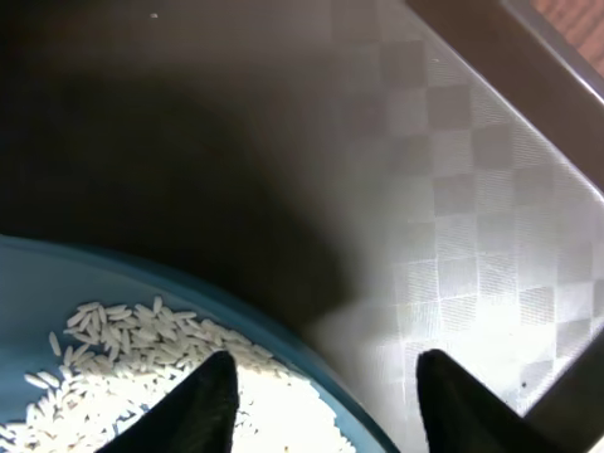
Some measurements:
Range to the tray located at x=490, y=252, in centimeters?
The distance between the lens and the tray located at x=490, y=252 is 11.9 centimeters.
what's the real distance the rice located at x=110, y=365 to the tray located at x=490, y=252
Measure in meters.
The real-world distance between the rice located at x=110, y=365 and the tray located at x=490, y=252 is approximately 0.113 meters.
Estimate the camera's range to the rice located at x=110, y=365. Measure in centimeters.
The rice located at x=110, y=365 has a depth from the camera of 11.5 centimeters.
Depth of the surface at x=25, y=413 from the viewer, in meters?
The surface at x=25, y=413 appears at a camera distance of 0.118 meters.
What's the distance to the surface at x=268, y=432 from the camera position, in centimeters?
The surface at x=268, y=432 appears at a camera distance of 11.7 centimeters.
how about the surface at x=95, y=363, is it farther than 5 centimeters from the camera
Yes
